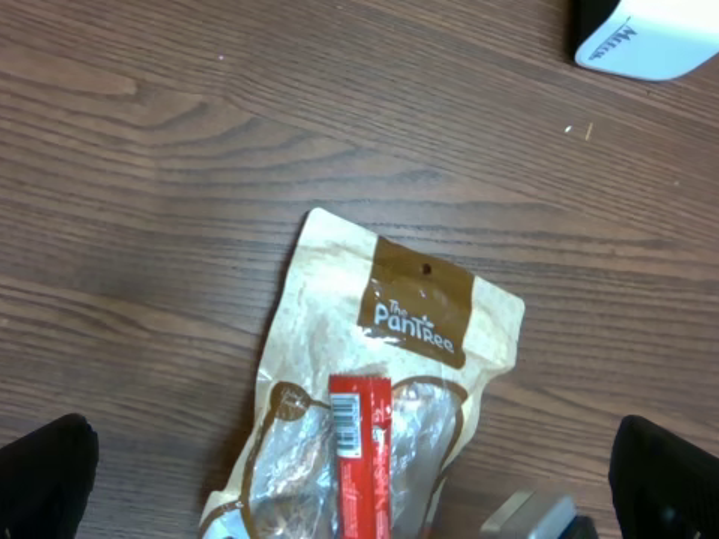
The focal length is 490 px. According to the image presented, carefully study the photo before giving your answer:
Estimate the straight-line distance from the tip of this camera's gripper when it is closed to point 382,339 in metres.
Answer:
0.181

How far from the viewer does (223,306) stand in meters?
0.278

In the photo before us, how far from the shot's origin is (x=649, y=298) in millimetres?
350

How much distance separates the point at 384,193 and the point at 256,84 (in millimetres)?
101

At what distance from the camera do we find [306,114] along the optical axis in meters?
0.295

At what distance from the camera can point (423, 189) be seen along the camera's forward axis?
311 mm

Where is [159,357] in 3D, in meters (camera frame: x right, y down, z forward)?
(-0.112, 0.049, 0.268)

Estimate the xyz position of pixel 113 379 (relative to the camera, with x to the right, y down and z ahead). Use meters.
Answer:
(-0.135, 0.060, 0.262)

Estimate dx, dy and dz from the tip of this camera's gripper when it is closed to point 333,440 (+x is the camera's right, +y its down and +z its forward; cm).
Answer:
(-1.1, 5.9, 16.8)

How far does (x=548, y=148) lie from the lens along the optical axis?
1.100ft

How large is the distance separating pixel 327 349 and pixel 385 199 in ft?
0.332

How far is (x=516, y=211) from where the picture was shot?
32.7cm

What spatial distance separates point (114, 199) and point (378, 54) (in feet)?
0.597

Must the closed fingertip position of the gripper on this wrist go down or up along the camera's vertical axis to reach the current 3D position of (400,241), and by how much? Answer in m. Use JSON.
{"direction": "up", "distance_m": 0.051}

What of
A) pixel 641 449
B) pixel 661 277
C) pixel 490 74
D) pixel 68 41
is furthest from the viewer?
pixel 661 277

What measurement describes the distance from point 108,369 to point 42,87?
0.158m

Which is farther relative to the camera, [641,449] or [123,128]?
[123,128]

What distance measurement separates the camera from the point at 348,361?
0.878ft

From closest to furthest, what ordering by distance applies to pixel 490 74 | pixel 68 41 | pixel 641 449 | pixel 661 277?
1. pixel 641 449
2. pixel 68 41
3. pixel 490 74
4. pixel 661 277

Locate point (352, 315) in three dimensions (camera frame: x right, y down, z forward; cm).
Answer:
(-0.4, 2.6, 27.6)

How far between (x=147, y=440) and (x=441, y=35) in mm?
306

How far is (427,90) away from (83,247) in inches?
8.95

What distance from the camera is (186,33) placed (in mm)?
280

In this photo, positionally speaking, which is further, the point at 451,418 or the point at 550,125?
the point at 550,125

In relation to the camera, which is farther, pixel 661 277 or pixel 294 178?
pixel 661 277

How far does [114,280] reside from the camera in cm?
26.4

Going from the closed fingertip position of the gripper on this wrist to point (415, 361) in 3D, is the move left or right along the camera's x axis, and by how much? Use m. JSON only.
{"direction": "right", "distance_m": 0.035}
